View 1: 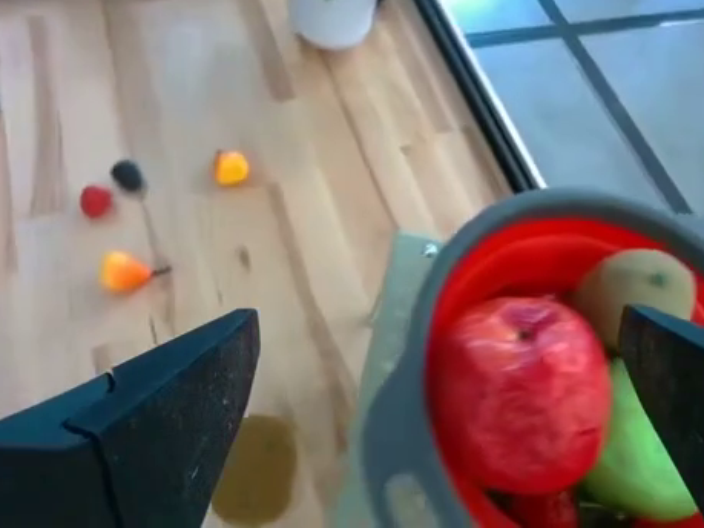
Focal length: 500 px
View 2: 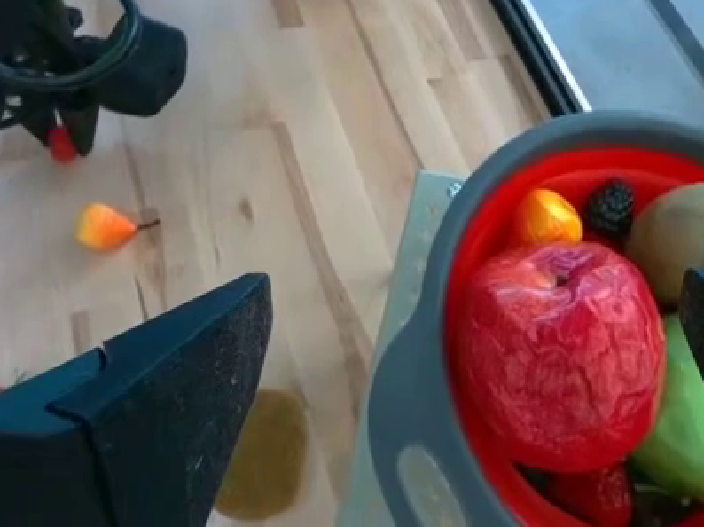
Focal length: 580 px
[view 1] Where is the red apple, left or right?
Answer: Right.
